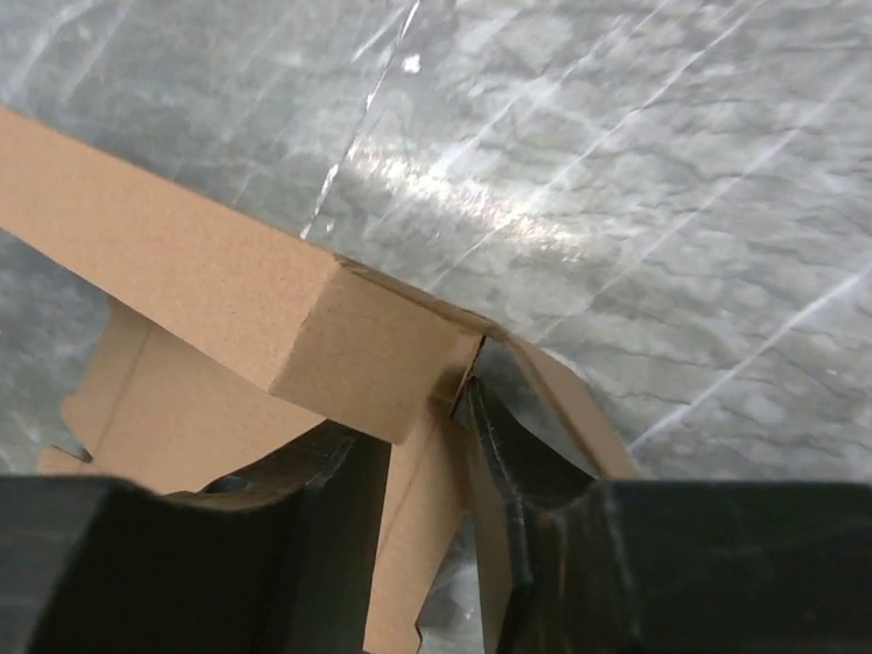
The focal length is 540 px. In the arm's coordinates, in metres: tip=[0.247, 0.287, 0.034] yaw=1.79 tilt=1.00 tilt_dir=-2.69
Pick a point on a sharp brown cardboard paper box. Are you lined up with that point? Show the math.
Sharp brown cardboard paper box: pixel (247, 334)
Where the gripper would land if lowered straight down: (426, 390)
Gap right in the image ≈ -0.008 m
Gap up in the image ≈ 0.012 m
Image right, in the arm's axes = (cos(yaw), sin(yaw)) = (cos(1.79), sin(1.79)) = (-0.217, 0.976)
Image up, in the arm's axes = (-sin(yaw), cos(yaw)) = (-0.976, -0.217)
Move = gap right × image right + gap up × image up = -0.008 × (-0.217, 0.976) + 0.012 × (-0.976, -0.217) = (-0.010, -0.010) m
New position = tip + move = (0.247, 0.287) + (-0.010, -0.010) = (0.237, 0.277) m
Length of the move = √((-0.010)² + (-0.010)²) = 0.014 m
Lined up (within 0.02 m)? 0.014 < 0.02, so yes
